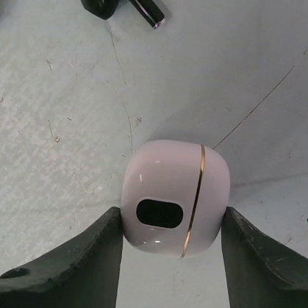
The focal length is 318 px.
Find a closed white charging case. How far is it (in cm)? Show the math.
Location: (175, 191)
Opposite edges: (165, 255), (184, 142)
Apparent size = sqrt((184 - 165)**2 + (255 - 142)**2) = 115 px
True size ~ 4.9 cm
Depth = focal length * true size / apparent size = 318 * 4.9 / 115 = 13.5 cm
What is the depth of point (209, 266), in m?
0.172
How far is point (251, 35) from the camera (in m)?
0.122
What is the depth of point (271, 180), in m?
0.150
